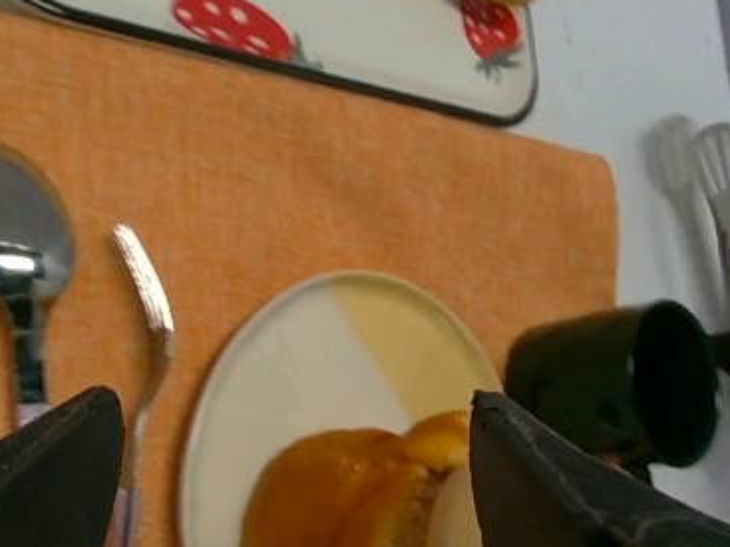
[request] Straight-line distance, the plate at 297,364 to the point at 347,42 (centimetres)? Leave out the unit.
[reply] 17.9
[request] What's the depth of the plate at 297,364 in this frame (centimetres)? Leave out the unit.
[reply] 34.7
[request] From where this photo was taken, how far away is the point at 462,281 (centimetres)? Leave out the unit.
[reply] 43.7
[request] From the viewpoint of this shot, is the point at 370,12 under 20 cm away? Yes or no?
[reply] no
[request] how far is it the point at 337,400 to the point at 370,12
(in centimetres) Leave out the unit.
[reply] 21.6
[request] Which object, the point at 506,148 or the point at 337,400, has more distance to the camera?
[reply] point at 506,148
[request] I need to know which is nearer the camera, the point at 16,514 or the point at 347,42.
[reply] point at 16,514
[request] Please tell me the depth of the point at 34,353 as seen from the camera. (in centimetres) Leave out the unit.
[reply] 26.6
